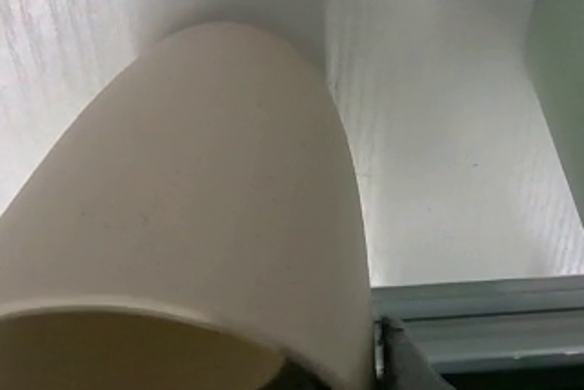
> Please say if the beige cup at x=179, y=254 is on the left or right of the tool. Tell me briefly.
From the hand's current position, the beige cup at x=179, y=254 is to the left.
